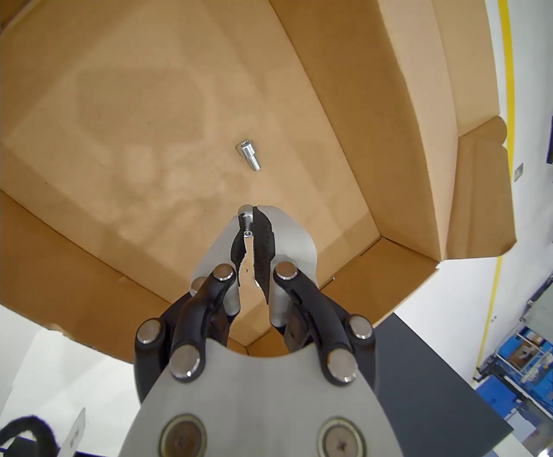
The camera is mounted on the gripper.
What's the depth of the small silver bolt at (246,223) in this frame? I need it in inches. Digits only.
4.9
Is the surface at (384,64) less than 2 inches out from the lens? Return a boolean.
false
depth from camera for the surface at (108,382)
I need it in inches. Digits only.
8.1
Which is closer: the surface at (100,35), the surface at (249,42)?
surface at (100,35)
distance camera the surface at (195,245)
I need it in inches. Digits only.
6.8
